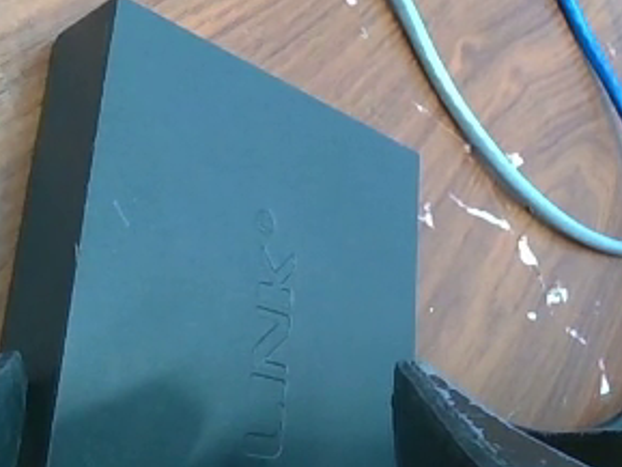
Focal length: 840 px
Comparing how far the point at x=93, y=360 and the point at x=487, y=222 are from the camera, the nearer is the point at x=93, y=360.
